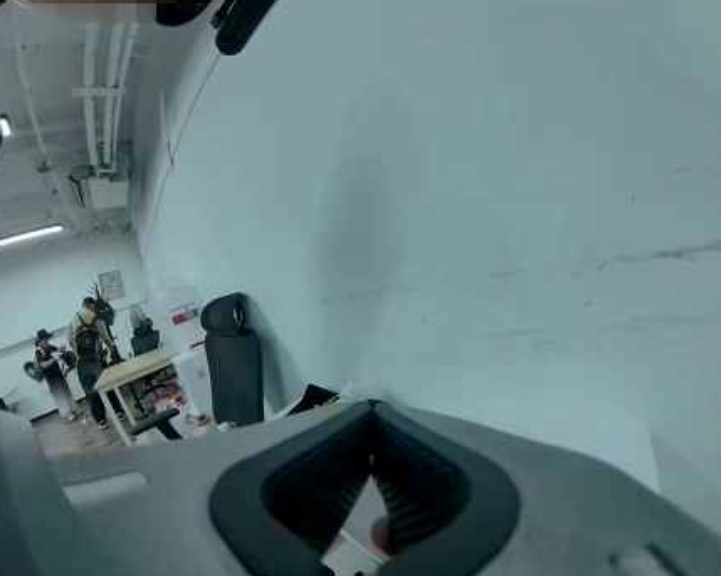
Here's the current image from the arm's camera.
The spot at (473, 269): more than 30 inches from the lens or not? no
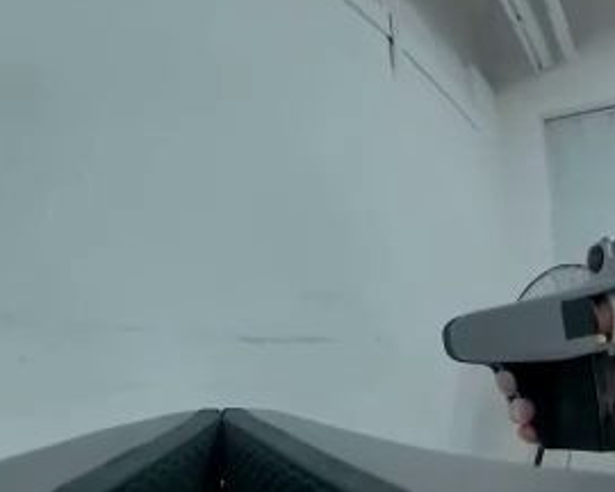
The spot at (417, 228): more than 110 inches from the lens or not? no
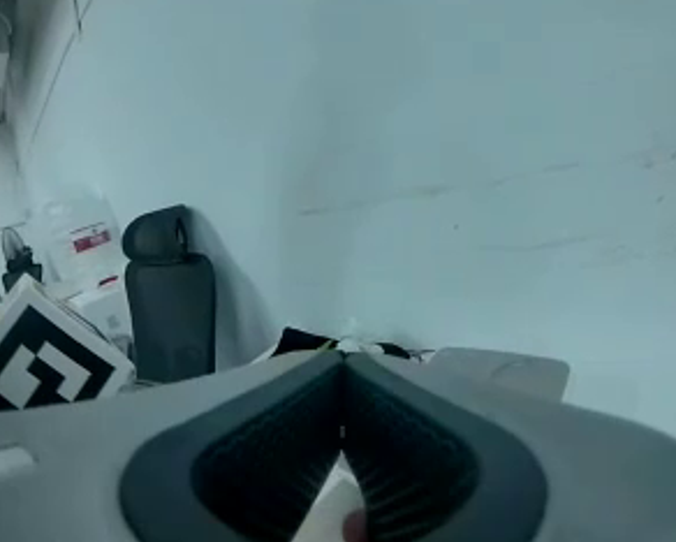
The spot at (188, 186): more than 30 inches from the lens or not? yes
